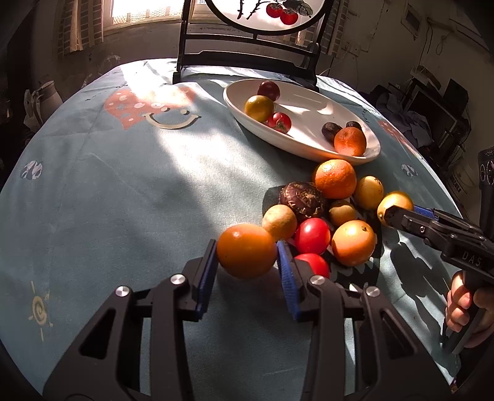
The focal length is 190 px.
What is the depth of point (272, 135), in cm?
18.4
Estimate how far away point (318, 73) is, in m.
0.94
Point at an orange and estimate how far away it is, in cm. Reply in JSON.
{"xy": [246, 248], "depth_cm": 10.3}
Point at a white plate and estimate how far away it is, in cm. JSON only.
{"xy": [309, 110], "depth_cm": 32.8}
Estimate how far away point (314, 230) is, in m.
0.13
